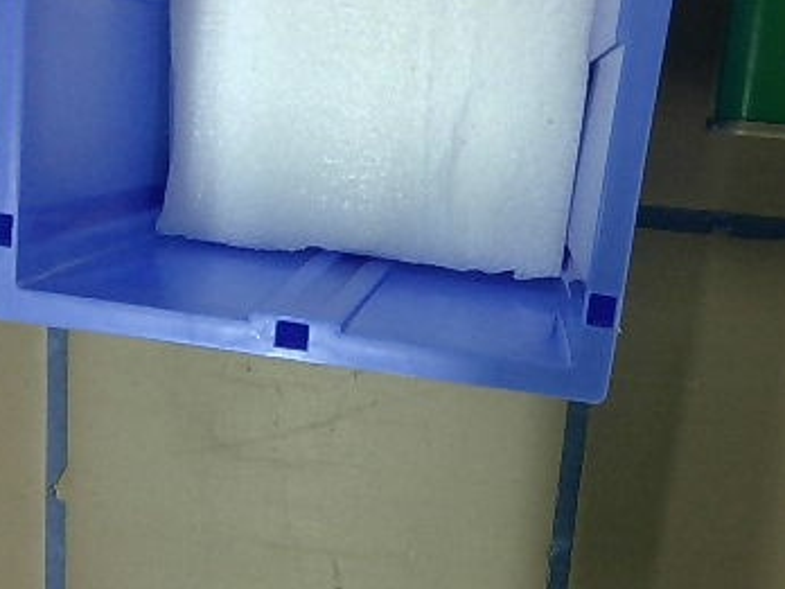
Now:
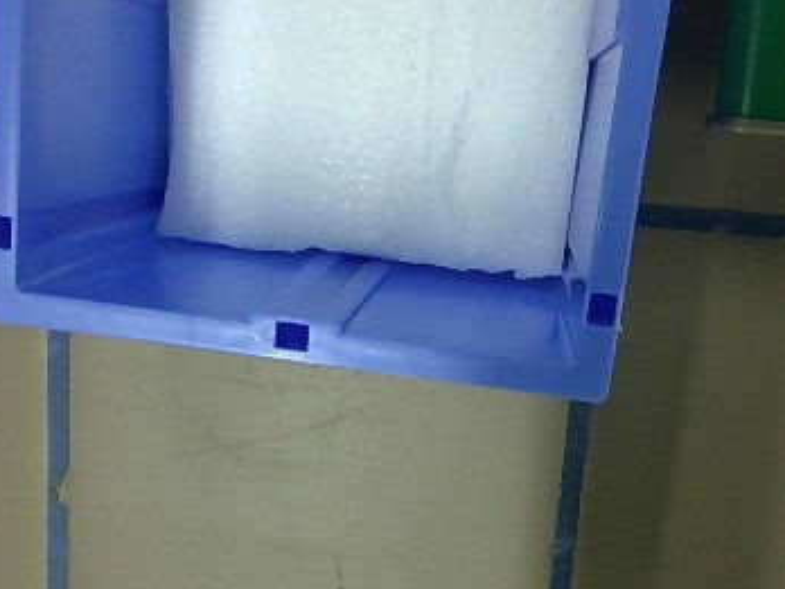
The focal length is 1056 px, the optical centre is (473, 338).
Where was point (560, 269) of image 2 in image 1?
[559, 270]
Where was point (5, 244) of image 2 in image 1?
[6, 242]
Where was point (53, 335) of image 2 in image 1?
[52, 332]
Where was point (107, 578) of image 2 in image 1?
[104, 576]
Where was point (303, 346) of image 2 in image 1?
[303, 345]
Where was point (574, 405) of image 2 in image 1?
[572, 405]
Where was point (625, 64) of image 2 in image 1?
[626, 66]
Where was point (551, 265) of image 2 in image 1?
[550, 266]
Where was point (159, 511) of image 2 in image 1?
[157, 509]
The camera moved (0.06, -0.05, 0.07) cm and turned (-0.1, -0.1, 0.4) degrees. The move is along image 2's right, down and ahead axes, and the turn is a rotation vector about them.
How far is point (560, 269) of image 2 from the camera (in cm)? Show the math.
In image 1: (559, 270)
Lens distortion: small
Corrected for the turn = (559, 270) rotated by (0.1, 0.1, -0.4) degrees = (560, 268)
Parallax in y = 268 - 269 = -1 px, too small to triangulate
Depth ≈ 43.8 cm
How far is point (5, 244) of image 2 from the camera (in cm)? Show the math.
In image 1: (6, 242)
Lens distortion: small
Corrected for the turn = (6, 242) rotated by (0.1, 0.1, -0.4) degrees = (7, 243)
Parallax in x = 7 - 5 = 2 px, too small to triangulate
Depth ≈ 33.6 cm
